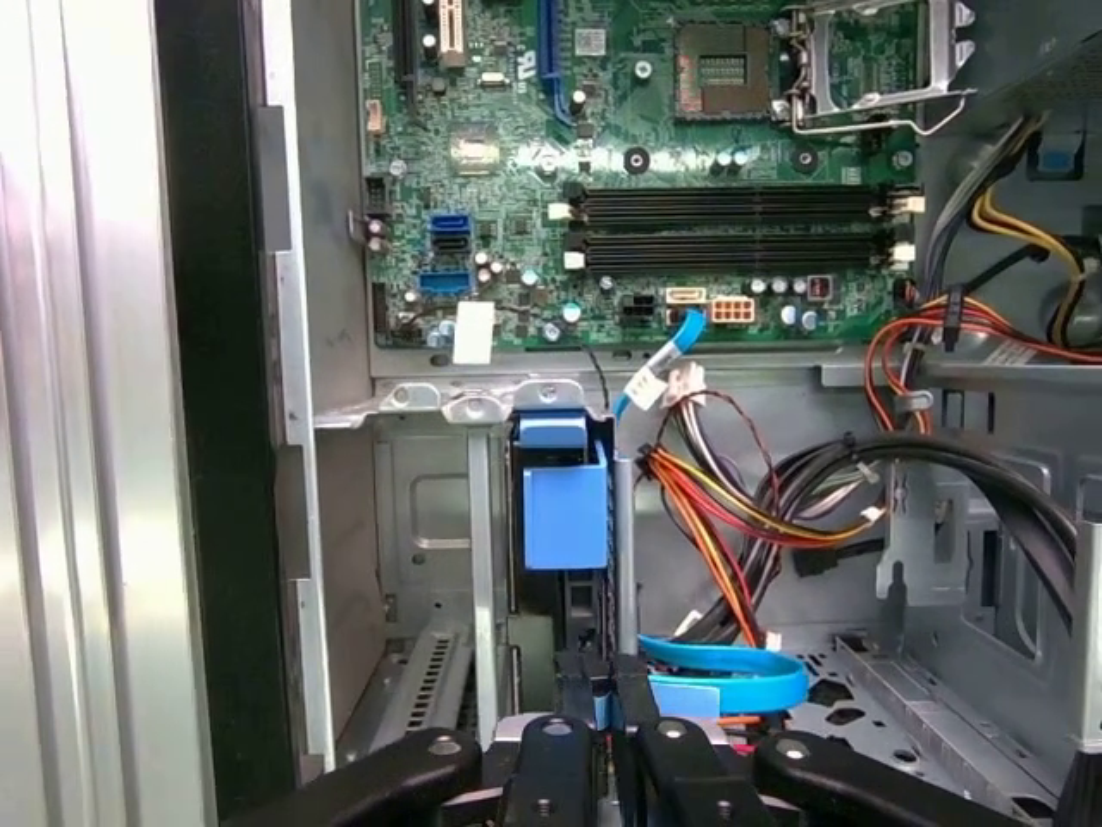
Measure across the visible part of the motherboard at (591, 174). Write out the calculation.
Actual span ≈ 24.2 cm
Edges: (364, 174), (915, 174)
Apparent span = 915 - 364 = 551 px
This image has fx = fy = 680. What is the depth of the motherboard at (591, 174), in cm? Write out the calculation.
Depth = focal length · actual span / apparent span = 680 · 24.2 / 551 = 29.9 cm
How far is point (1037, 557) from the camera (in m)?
0.212
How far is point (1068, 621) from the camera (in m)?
0.202
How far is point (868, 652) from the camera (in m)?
0.325
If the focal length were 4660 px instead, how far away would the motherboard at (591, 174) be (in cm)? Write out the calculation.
Depth = focal length · actual span / apparent span = 4660 · 24.2 / 551 = 204.7 cm
